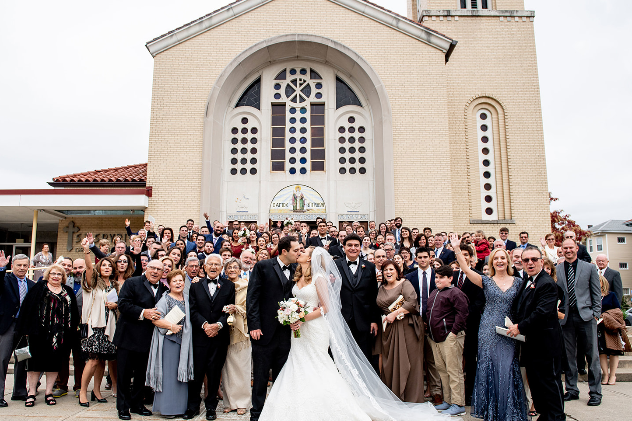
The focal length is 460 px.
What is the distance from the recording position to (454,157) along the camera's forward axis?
1627 cm

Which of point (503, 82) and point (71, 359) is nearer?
point (71, 359)

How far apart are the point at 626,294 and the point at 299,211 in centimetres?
4041

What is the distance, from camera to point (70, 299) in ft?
21.3

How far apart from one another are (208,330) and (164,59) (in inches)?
486

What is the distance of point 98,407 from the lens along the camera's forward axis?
5.97m

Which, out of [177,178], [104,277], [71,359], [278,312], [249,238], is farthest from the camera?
[177,178]

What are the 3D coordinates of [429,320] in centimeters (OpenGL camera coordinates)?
(155, -150, -629)

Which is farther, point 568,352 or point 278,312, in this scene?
point 568,352

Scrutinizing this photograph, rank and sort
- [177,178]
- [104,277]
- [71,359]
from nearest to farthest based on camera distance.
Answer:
[104,277], [71,359], [177,178]

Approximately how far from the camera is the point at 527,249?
549 centimetres

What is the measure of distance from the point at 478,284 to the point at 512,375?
110 centimetres

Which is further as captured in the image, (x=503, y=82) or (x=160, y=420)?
(x=503, y=82)

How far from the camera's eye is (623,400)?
6742 mm

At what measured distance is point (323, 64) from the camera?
1653 cm

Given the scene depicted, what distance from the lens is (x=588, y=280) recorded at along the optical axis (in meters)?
6.86

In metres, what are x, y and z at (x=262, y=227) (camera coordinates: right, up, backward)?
(-1.48, -0.48, -12.75)

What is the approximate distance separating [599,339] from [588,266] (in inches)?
65.0

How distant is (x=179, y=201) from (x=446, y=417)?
36.3 feet

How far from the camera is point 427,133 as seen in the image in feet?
49.1

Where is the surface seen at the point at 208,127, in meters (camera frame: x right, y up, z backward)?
(-3.53, 2.72, -15.00)

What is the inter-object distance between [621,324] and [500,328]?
11.7ft

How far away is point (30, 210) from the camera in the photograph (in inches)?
571
